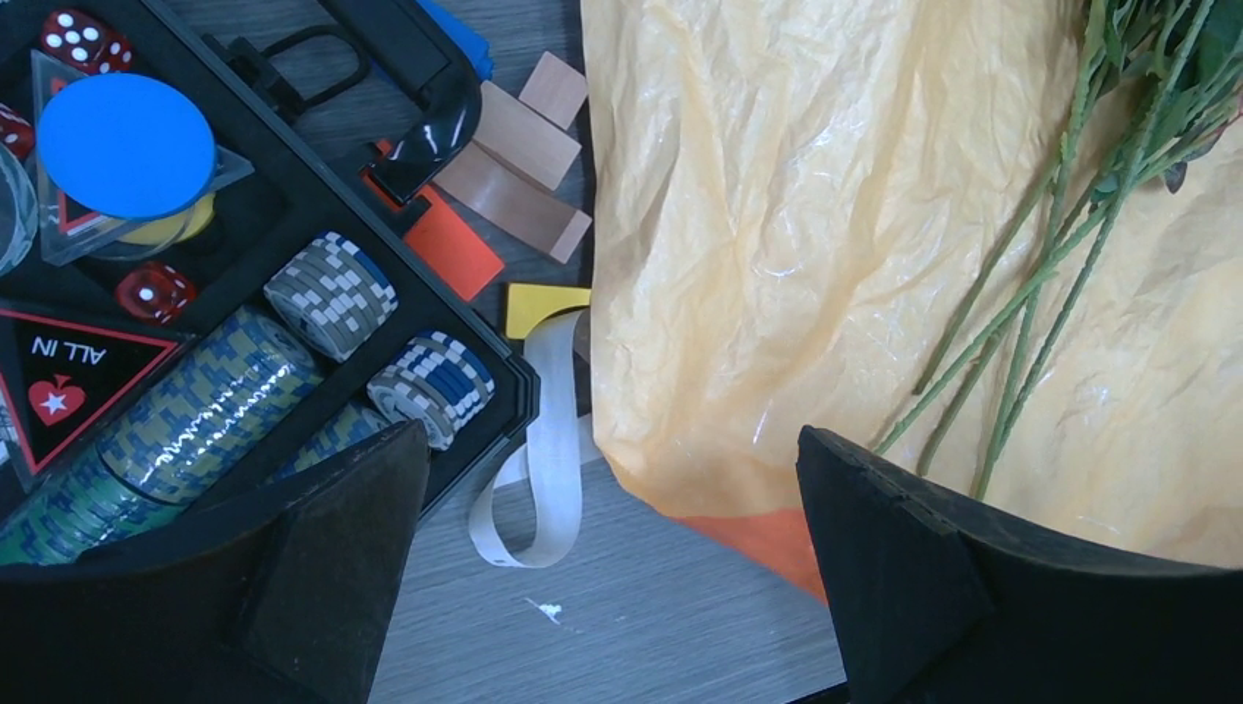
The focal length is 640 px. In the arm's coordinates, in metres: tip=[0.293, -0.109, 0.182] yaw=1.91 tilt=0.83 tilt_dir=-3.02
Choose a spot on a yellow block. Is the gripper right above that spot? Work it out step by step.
Yellow block: at (537, 301)
Where the gripper would land: (538, 371)
Error right in the image ≈ -0.001 m
Error up in the image ≈ 0.032 m
Image right, in the arm's axes = (cos(yaw), sin(yaw)) = (cos(1.91), sin(1.91)) = (-0.333, 0.943)
Image up, in the arm's axes = (-sin(yaw), cos(yaw)) = (-0.943, -0.333)
Move = error right × image right + error up × image up = -0.001 × (-0.333, 0.943) + 0.032 × (-0.943, -0.333) = (-0.030, -0.012) m
New position = tip + move = (0.293, -0.109) + (-0.030, -0.012) = (0.263, -0.121) m
Distance to move = √((-0.030)² + (-0.012)²) = 0.032 m
Lined up (within 0.02 m)? 0.032 ≥ 0.02, so no
